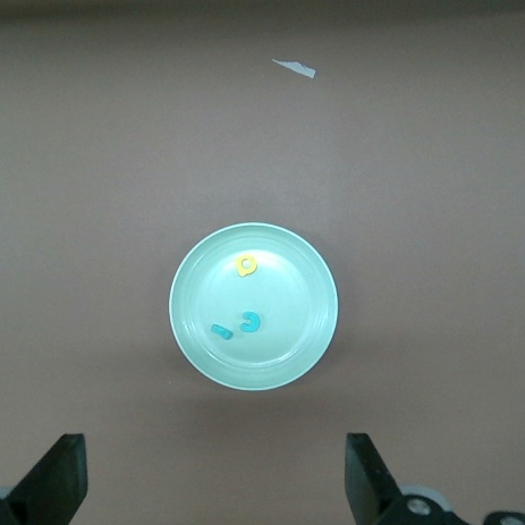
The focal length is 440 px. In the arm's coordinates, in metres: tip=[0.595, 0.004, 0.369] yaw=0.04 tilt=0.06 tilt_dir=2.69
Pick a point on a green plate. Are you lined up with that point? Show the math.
Green plate: pixel (253, 303)
Where the gripper would land: (252, 309)
Error right in the image ≈ 0.001 m
Error up in the image ≈ 0.007 m
Image right, in the arm's axes = (cos(yaw), sin(yaw)) = (cos(0.04), sin(0.04)) = (0.999, 0.040)
Image up, in the arm's axes = (-sin(yaw), cos(yaw)) = (-0.040, 0.999)
Move = error right × image right + error up × image up = 0.001 × (0.999, 0.040) + 0.007 × (-0.040, 0.999) = (0.001, 0.007) m
New position = tip + move = (0.595, 0.004) + (0.001, 0.007) = (0.596, 0.011) m
Length of the move = √(0.001² + 0.007²) = 0.007 m
Lined up (within 0.02 m)? 0.007 < 0.02, so yes
